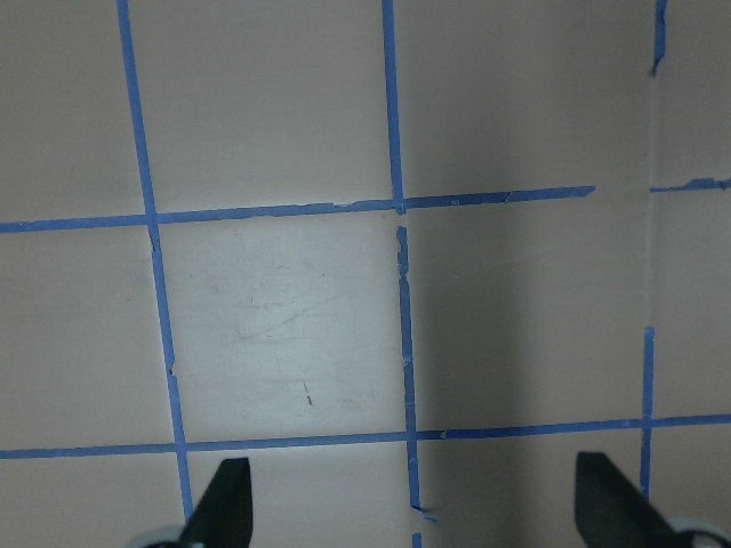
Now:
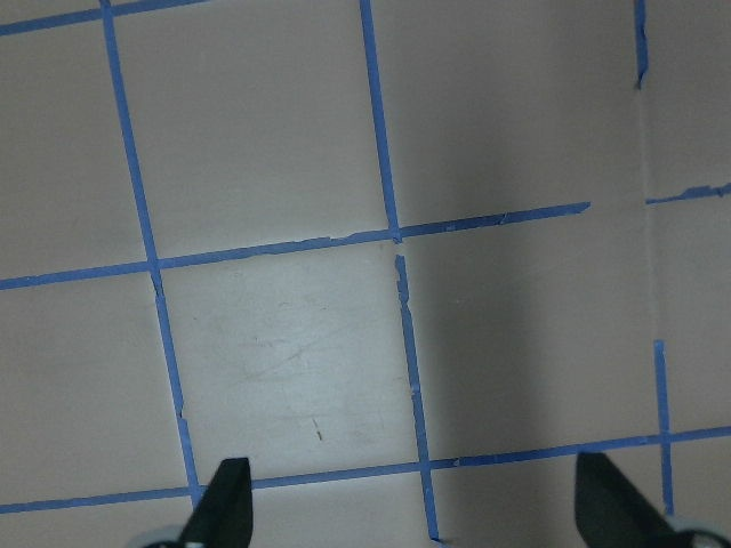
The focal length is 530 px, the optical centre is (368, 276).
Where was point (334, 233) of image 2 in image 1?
[337, 199]
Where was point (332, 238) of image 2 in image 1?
[336, 204]
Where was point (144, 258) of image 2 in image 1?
[142, 211]
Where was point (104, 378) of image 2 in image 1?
[94, 330]
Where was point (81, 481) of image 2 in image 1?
[66, 432]
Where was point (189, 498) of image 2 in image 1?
[174, 455]
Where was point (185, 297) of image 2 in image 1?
[182, 254]
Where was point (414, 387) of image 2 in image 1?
[406, 358]
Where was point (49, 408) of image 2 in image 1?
[37, 357]
